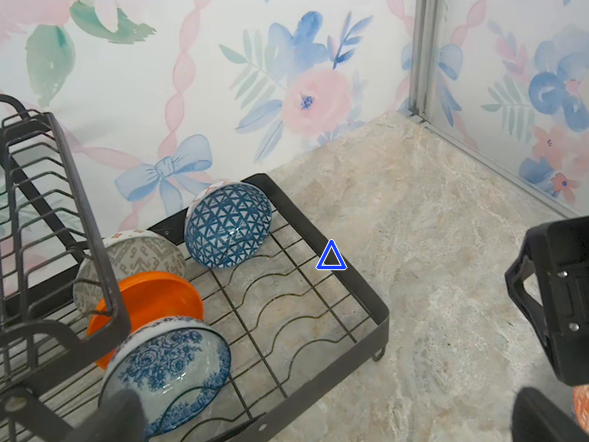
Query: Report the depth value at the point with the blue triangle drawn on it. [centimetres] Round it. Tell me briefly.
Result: Roughly 47cm from the viewpoint.
